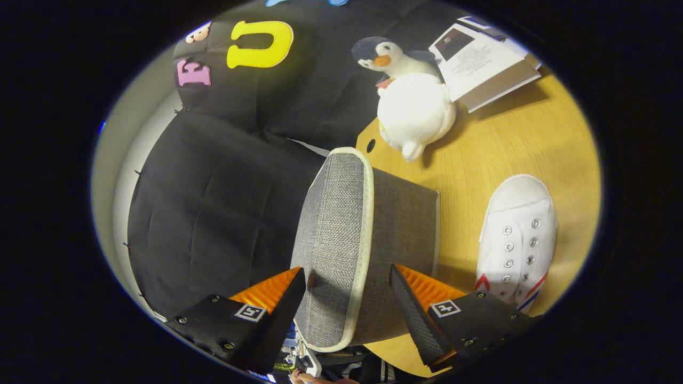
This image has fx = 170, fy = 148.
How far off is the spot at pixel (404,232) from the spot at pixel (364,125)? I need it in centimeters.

69.7

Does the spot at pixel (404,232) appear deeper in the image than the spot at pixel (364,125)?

No.

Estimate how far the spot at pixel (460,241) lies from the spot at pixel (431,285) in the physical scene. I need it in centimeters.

13.8

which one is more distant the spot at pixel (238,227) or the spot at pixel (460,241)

spot at pixel (238,227)

